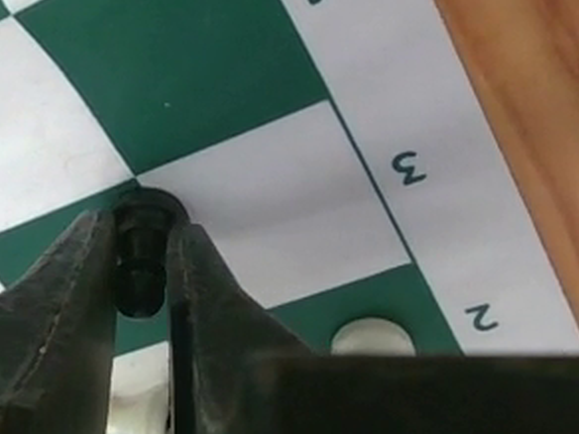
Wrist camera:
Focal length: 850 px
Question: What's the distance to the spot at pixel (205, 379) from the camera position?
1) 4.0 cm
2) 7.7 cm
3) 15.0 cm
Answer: 2

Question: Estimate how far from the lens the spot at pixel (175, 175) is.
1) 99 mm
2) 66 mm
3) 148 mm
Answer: 3

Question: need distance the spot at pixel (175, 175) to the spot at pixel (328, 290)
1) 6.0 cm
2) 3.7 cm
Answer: 2

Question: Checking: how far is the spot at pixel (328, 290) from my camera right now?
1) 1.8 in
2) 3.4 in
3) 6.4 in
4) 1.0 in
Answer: 3

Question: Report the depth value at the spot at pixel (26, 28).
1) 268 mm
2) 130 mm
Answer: 2

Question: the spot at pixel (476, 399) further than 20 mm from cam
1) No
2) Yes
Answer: 2

